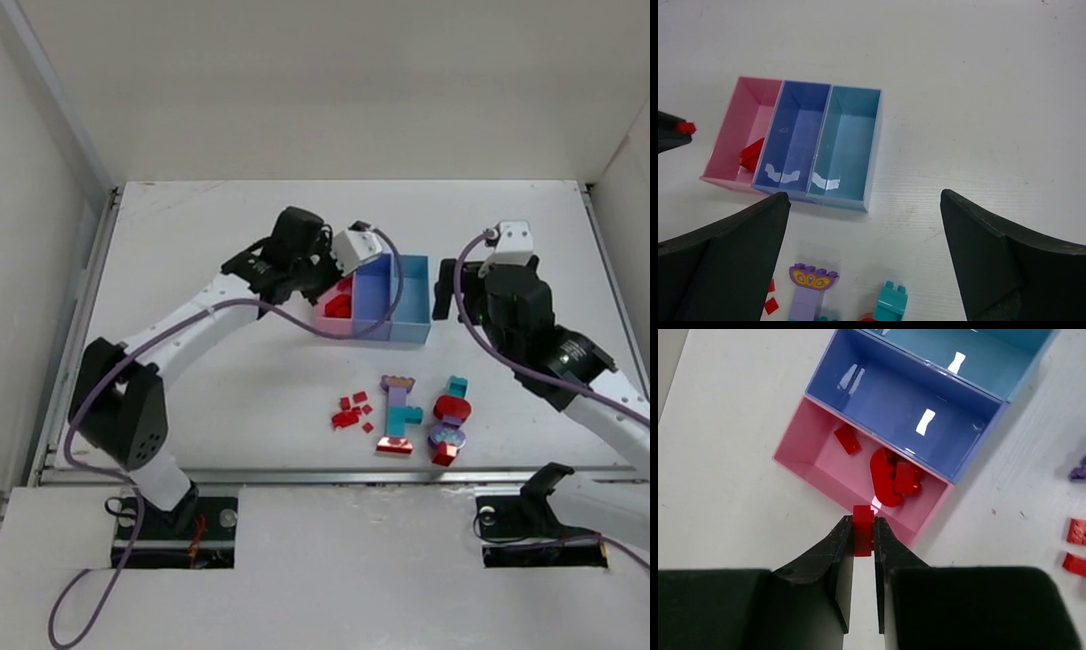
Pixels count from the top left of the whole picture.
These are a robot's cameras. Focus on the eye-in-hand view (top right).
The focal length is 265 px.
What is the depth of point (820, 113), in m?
0.45
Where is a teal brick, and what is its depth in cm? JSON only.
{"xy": [891, 304], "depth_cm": 29.3}
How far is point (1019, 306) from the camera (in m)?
0.07
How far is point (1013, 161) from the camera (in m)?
0.40
